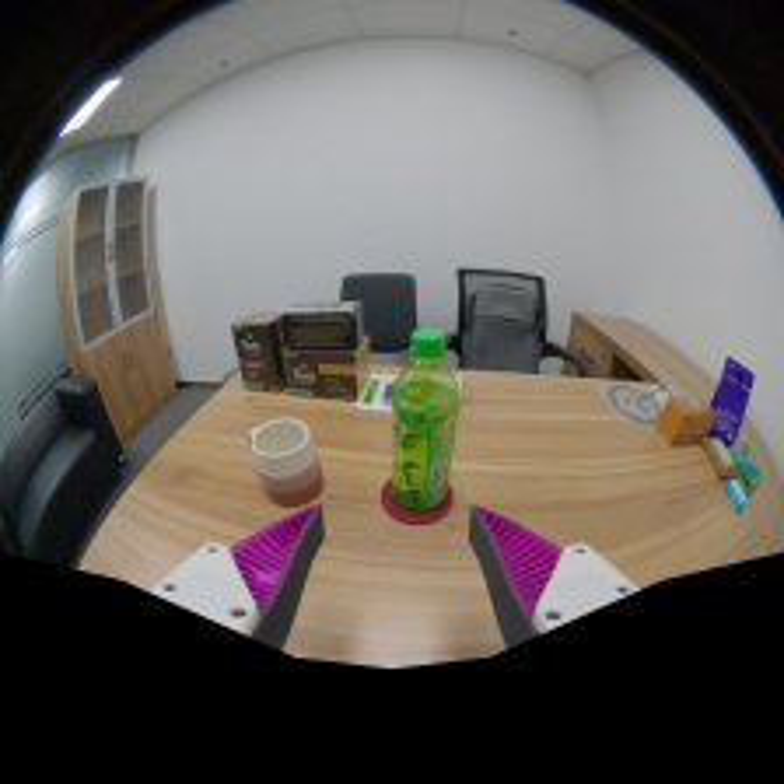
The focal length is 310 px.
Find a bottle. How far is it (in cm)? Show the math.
Pixel: (421, 428)
Edges: (393, 420), (456, 420)
Size in the image = 456 − 393 = 63 px
Physical size ≈ 5.8 cm
Distance from the camera = focal length × physical size / size in the image = 310 × 5.8 / 63 = 28.5 cm
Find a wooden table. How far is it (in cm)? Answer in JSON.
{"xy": [526, 456], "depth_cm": 41.1}
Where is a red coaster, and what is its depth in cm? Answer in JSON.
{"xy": [418, 516], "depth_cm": 32.7}
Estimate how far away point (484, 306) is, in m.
1.147
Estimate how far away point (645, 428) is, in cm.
44.0
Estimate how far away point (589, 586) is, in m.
0.063
